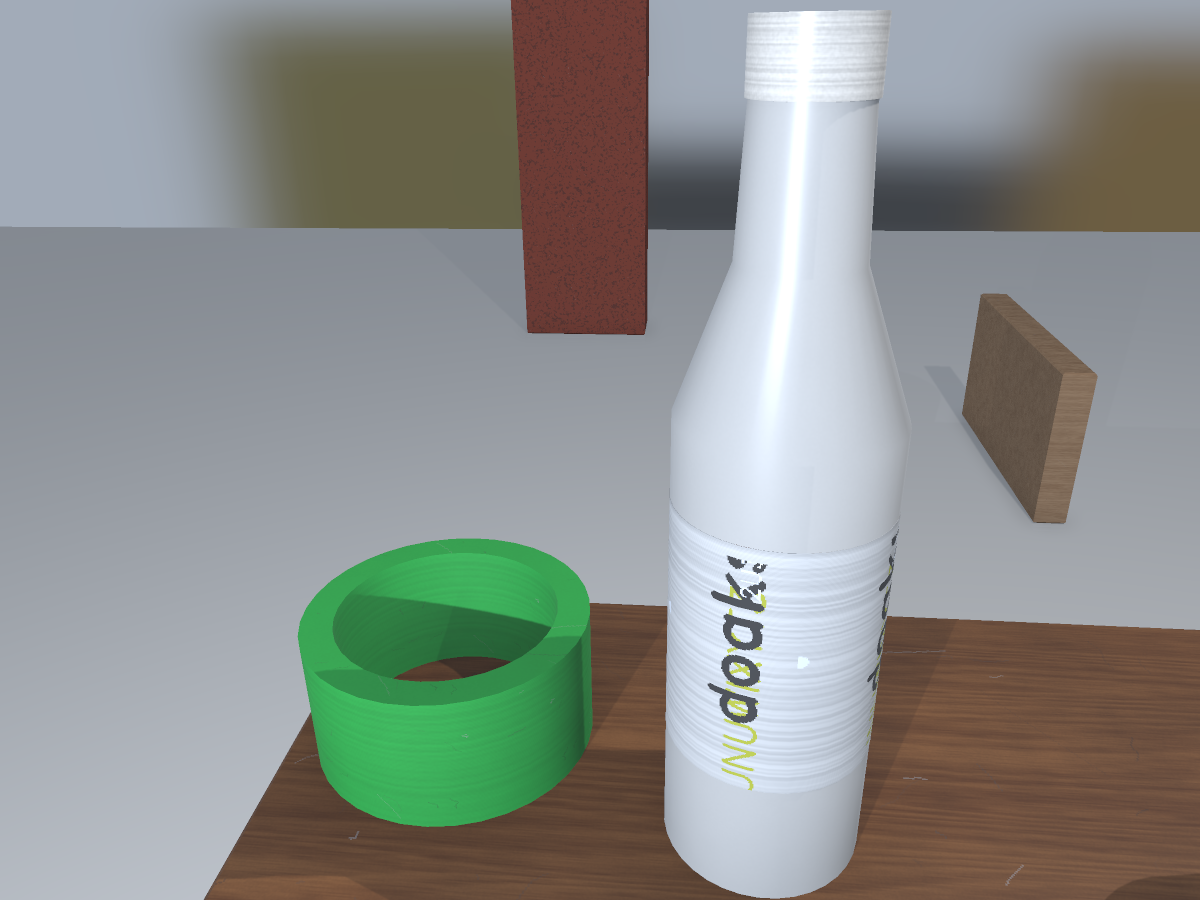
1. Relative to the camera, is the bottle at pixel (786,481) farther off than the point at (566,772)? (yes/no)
no
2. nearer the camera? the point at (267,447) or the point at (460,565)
The point at (460,565), it seems.
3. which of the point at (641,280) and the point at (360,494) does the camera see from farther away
The point at (641,280) lies farther out.
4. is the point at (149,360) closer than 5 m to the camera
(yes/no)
yes
